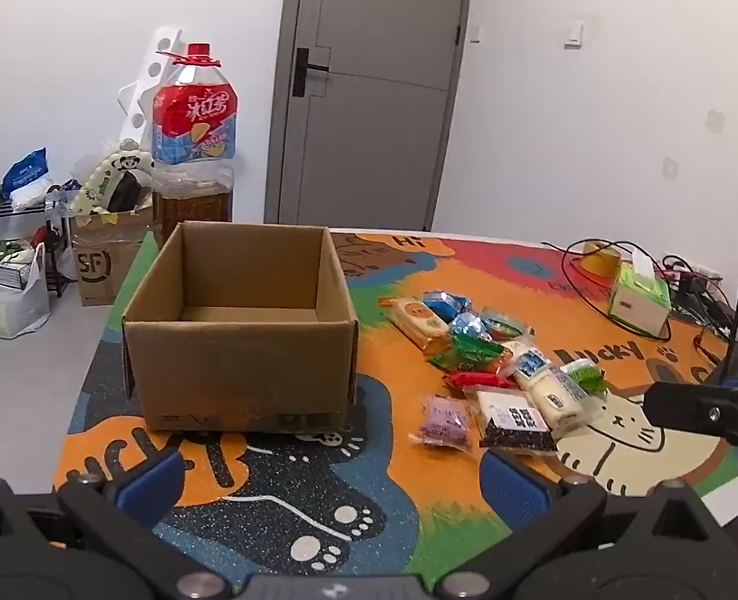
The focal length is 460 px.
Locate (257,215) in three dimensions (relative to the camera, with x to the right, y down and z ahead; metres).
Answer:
(-0.526, -0.412, 2.105)

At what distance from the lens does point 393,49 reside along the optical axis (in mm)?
1897

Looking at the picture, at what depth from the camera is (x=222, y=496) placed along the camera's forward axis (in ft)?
0.875

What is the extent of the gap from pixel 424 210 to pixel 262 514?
2203mm

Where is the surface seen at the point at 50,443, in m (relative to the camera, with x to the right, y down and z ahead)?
(-0.944, 0.406, 1.051)

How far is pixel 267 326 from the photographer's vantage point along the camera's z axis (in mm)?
272

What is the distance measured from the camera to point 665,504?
7.4cm

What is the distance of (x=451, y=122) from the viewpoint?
2.133 metres

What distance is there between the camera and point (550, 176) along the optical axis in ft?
4.843

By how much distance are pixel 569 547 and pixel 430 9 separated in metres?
2.296

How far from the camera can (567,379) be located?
1.304 feet

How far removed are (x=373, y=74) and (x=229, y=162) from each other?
1628 mm

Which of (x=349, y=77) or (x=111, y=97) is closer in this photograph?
(x=111, y=97)

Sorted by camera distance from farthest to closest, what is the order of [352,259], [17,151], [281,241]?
1. [17,151]
2. [352,259]
3. [281,241]

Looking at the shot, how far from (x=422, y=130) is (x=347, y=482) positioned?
2.091m

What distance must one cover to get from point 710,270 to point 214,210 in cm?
99.9

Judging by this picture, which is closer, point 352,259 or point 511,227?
point 352,259

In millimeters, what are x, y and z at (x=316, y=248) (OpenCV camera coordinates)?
(-53, -54, 463)

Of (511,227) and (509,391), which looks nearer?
(509,391)

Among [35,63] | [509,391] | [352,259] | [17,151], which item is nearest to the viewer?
[509,391]

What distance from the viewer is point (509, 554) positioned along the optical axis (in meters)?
0.064

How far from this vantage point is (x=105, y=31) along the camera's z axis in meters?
1.456

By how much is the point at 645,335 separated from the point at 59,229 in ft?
7.014
